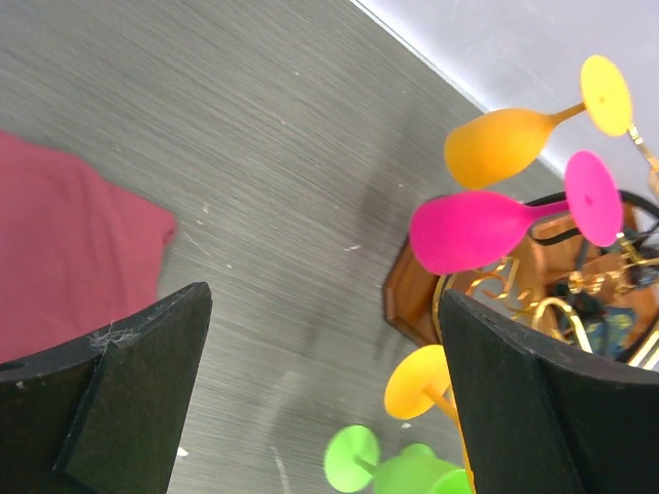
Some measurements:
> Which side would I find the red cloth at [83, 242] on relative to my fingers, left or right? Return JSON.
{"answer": "left"}
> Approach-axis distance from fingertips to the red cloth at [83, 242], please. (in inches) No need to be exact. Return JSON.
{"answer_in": 6}
